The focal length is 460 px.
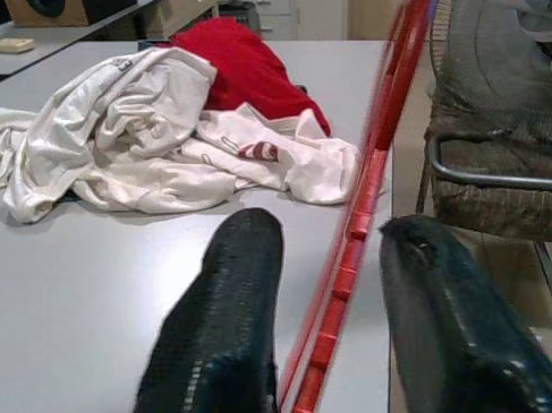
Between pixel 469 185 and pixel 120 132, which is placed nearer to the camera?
pixel 120 132

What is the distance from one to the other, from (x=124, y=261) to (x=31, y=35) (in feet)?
2.910

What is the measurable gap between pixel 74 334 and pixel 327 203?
25.3cm

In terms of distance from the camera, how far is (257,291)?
69mm

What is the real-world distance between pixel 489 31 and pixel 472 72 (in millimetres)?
104

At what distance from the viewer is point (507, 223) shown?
3.062ft

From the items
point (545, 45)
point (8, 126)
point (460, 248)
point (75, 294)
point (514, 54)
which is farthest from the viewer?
point (514, 54)

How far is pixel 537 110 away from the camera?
3.277 ft

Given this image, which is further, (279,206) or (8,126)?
(8,126)

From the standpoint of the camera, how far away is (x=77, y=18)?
1081 mm

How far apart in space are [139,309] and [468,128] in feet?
3.089

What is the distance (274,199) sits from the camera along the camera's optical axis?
18.76 inches

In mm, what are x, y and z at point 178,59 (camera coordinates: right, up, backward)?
(-116, 175, -548)

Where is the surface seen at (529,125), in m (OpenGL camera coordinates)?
(0.583, 0.187, -1.031)

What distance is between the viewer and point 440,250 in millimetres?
79

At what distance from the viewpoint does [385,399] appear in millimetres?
294

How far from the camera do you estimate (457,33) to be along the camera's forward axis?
96.8cm
